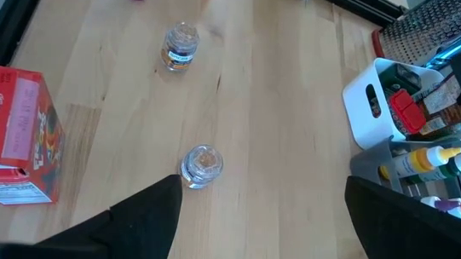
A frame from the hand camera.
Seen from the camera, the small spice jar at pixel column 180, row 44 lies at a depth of 33.2 centimetres.
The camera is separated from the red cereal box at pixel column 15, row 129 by 16.9 centimetres.
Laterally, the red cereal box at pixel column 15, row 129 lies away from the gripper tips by 14.9 centimetres to the left.
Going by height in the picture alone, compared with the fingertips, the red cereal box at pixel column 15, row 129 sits higher.
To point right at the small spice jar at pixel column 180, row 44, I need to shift 8.3 centimetres to the left and 4.7 centimetres up.
